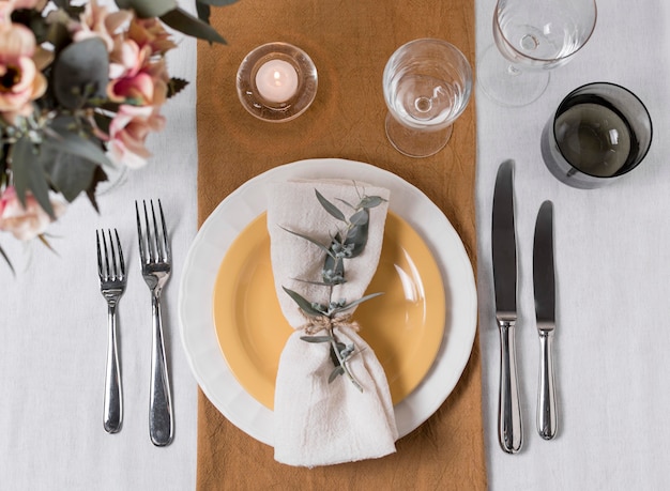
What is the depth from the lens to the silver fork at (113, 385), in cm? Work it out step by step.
Opposite edges: (109, 228), (117, 433)
Real size parallel to the image plane ≈ 24.6 cm
Size in pixels = √((117 - 109)² + (433 - 228)²) = 205 px
Focal length ≈ 580 px
Depth = focal length · real size / size in pixels = 580 · 24.6 / 205 = 69.6 cm
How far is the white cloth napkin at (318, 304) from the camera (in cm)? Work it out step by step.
Opposite edges: (327, 181), (334, 465)
Real size parallel to the image plane ≈ 30.9 cm
Size in pixels = √((334 - 327)² + (465 - 181)²) = 284 px
Depth = focal length · real size / size in pixels = 580 · 30.9 / 284 = 63.1 cm
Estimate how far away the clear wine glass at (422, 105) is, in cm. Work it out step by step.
Opposite edges: (425, 38), (425, 157)
Real size parallel to the image plane ≈ 14.6 cm
Size in pixels = 157 - 38 = 119 px
Depth = focal length · real size / size in pixels = 580 · 14.6 / 119 = 71.2 cm
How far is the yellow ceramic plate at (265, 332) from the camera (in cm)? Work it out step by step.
Opposite edges: (212, 310), (446, 310)
Real size parallel to the image plane ≈ 27.5 cm
Size in pixels = 446 - 212 = 234 px
Depth = focal length · real size / size in pixels = 580 · 27.5 / 234 = 68.2 cm
